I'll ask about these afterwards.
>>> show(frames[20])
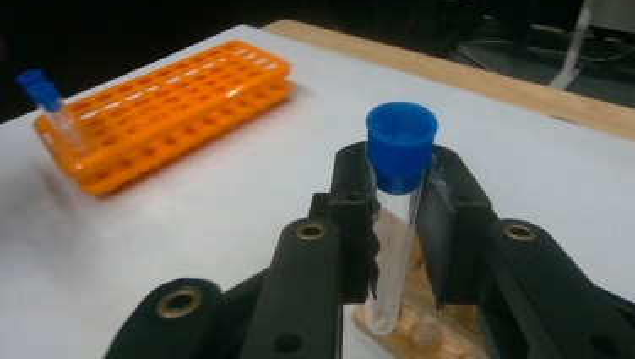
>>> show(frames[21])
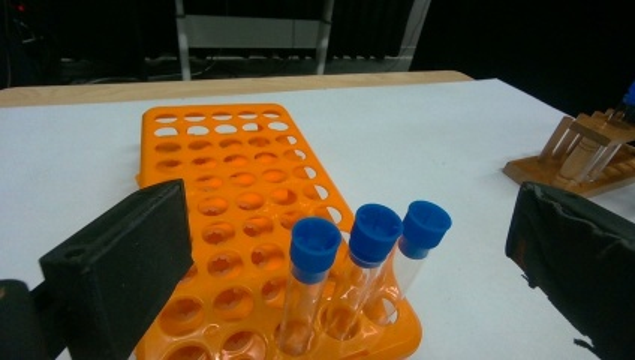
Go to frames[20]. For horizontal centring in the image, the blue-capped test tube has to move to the right.
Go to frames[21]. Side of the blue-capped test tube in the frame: right.
